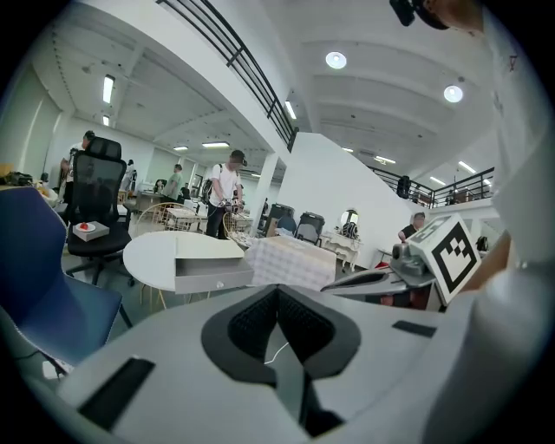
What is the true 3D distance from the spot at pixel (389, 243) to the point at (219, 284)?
4.13 metres

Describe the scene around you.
I'm in a bright, white-walled indoor space with a high ceiling and an upper level edged by dark railings. There are chairs, tables and several people around the room, and a gripper with dark fingers is in front of me. A black-and-white square marker is visible off to one side.

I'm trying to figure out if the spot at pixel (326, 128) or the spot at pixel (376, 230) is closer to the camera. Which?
The spot at pixel (376, 230)

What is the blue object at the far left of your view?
A blue chair.

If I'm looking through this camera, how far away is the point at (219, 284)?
0.33 metres

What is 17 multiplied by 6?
17 multiplied by 6 is 102.

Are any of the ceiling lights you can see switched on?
Yes, several of the ceiling lights are lit.

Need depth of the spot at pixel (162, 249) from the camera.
0.43 metres

